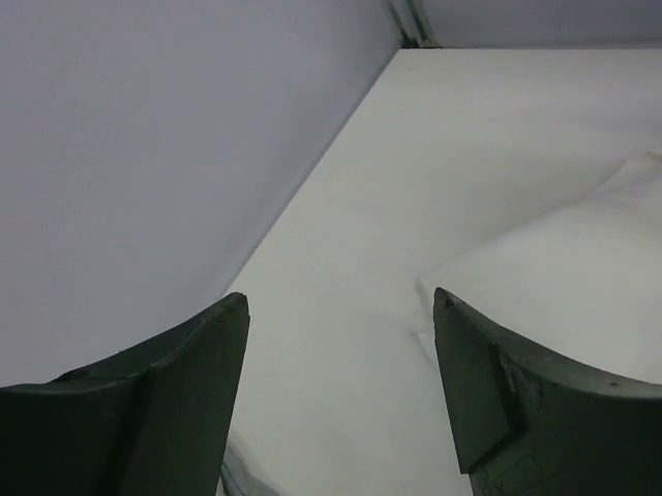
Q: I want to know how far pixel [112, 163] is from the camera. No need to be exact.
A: ~33 cm
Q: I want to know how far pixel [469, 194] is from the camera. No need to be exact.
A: ~32 cm
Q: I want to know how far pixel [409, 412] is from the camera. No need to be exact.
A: ~26 cm
